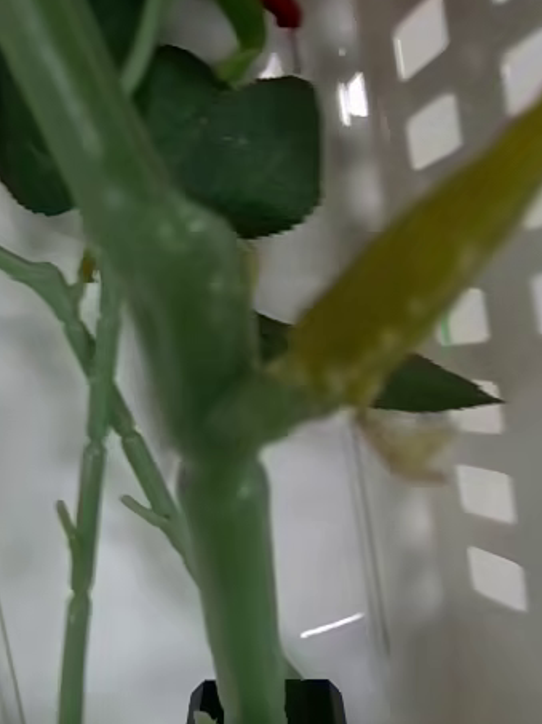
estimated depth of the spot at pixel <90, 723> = 17.1 cm.
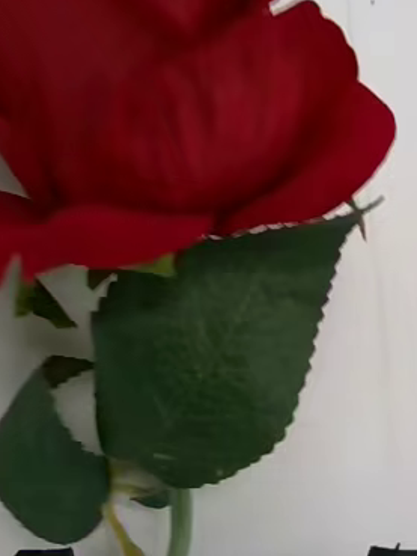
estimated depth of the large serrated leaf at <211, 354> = 10.9 cm.
